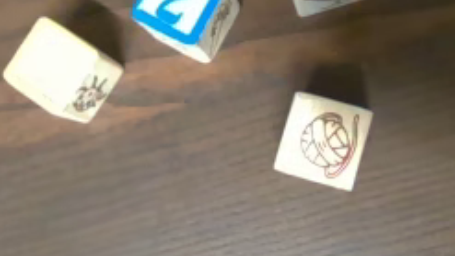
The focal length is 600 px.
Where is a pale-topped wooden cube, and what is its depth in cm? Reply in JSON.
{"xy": [328, 128], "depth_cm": 22.1}
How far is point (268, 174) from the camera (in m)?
0.253
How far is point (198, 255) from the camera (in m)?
0.252
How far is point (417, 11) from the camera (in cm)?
25.3
